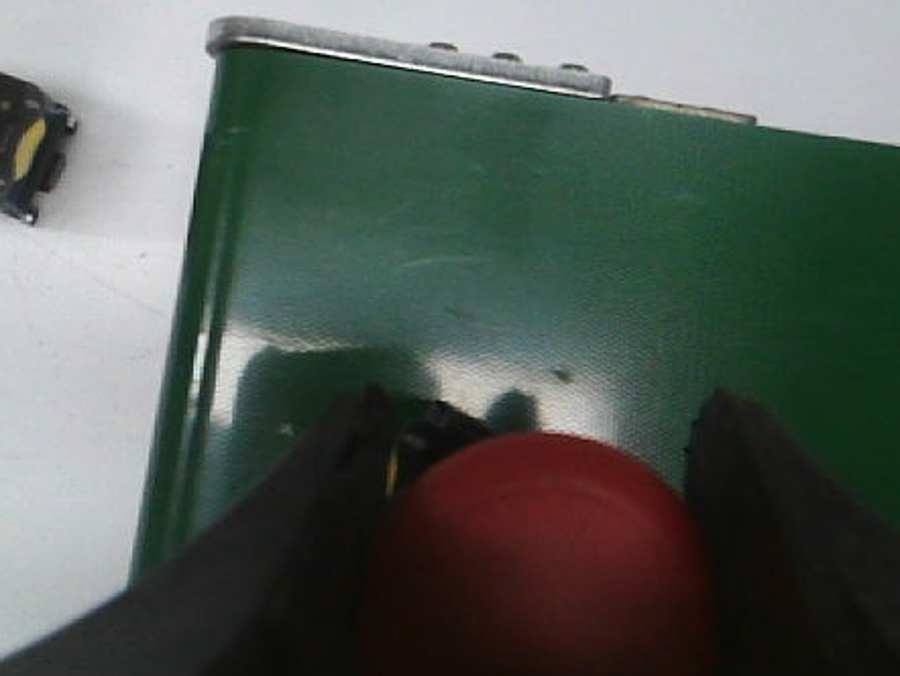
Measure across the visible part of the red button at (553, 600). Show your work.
Real size ≈ 3.8 cm
Endpoints: (361, 600), (713, 600)
Apparent size = 713 - 361 = 352 px
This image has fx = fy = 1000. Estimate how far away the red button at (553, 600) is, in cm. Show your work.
Depth = focal length · real size / apparent size = 1000 · 3.8 / 352 = 10.8 cm
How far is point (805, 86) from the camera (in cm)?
29.1
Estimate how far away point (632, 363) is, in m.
0.200
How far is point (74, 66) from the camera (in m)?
0.256
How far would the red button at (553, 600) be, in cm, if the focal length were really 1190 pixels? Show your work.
Depth = focal length · real size / apparent size = 1190 · 3.8 / 352 = 12.8 cm
